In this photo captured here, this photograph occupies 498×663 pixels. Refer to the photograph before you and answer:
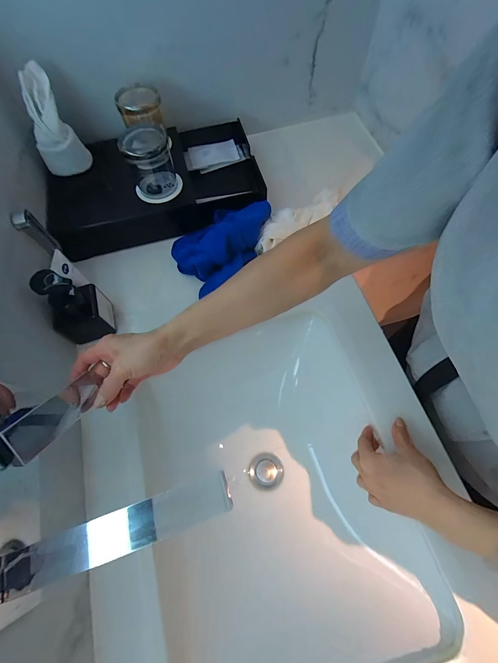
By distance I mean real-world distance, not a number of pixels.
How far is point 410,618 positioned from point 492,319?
41.3 centimetres

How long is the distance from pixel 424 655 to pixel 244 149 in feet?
2.900

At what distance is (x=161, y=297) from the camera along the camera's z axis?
1.732 ft

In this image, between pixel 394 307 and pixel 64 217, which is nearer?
pixel 64 217

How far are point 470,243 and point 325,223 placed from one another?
141 mm

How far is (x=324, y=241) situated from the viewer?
306 mm

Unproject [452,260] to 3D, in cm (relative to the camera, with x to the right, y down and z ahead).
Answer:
(16.3, -5.7, 23.1)

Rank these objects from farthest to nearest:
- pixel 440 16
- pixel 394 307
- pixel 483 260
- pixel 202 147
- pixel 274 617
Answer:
pixel 394 307, pixel 202 147, pixel 440 16, pixel 274 617, pixel 483 260

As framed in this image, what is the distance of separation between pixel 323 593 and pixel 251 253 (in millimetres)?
541

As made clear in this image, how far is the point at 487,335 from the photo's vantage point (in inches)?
8.86

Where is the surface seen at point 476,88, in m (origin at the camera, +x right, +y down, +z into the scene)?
(0.136, -0.146, 0.172)

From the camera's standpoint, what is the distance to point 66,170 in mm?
544

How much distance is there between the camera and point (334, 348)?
0.549m

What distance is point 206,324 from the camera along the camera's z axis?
1.104 ft

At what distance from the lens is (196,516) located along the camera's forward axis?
0.261 m

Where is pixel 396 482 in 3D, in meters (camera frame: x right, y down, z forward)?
(0.173, 0.177, 0.335)

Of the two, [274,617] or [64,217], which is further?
[64,217]

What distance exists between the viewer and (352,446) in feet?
1.725

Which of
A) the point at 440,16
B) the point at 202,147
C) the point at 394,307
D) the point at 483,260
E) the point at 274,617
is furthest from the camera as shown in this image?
the point at 394,307

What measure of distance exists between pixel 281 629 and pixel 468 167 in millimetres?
567

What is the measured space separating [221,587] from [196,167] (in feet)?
2.513

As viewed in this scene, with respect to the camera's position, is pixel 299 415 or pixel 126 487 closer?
pixel 126 487

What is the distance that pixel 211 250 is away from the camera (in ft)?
1.556
